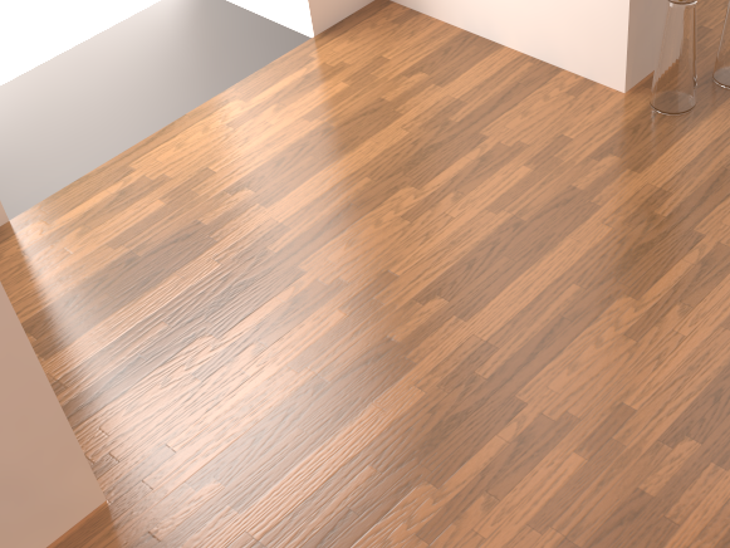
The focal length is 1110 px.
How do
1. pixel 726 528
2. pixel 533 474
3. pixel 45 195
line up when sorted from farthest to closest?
1. pixel 45 195
2. pixel 533 474
3. pixel 726 528

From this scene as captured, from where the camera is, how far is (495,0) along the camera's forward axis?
3.86m

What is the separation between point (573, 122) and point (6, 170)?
214 cm

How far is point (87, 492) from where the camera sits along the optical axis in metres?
2.60

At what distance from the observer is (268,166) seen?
11.7 ft

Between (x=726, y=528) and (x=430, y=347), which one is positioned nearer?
(x=726, y=528)

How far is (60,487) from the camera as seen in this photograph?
8.33 ft

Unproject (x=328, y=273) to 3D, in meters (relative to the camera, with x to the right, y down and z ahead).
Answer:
(-0.10, 0.00, 3.17)

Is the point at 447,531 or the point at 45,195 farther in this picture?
the point at 45,195

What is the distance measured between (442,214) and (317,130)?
62 cm

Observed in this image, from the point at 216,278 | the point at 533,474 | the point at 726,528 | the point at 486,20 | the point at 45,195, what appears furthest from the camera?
the point at 45,195

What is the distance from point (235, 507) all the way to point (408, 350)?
62cm

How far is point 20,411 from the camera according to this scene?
7.75 feet

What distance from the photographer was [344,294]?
122 inches

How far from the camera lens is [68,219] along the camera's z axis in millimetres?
3499

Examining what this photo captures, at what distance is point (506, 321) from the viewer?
9.65 ft

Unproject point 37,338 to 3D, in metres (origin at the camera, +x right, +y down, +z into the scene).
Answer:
(-0.89, 0.18, 3.11)

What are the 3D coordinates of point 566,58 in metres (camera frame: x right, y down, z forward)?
(0.68, -0.72, 3.77)

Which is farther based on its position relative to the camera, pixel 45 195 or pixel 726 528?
pixel 45 195

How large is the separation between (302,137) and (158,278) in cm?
74

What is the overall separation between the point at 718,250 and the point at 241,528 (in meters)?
1.50

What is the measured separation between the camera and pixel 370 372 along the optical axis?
113 inches

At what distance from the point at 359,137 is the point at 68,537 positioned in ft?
5.33
